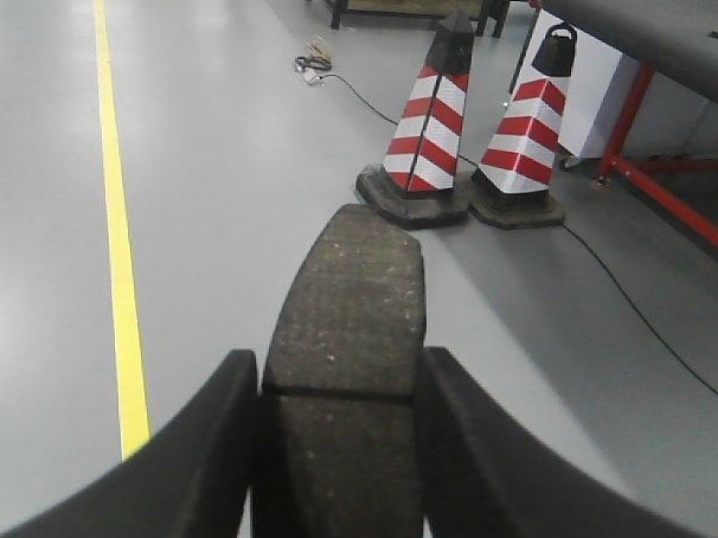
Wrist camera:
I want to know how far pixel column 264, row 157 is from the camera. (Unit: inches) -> 88.0 in.
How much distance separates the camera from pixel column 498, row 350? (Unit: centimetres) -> 162.8 cm.
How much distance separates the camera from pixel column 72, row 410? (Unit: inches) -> 49.3 in.
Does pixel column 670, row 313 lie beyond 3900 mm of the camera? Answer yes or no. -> No.
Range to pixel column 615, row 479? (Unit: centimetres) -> 135.6 cm.
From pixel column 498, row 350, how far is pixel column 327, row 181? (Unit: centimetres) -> 91.4 cm.
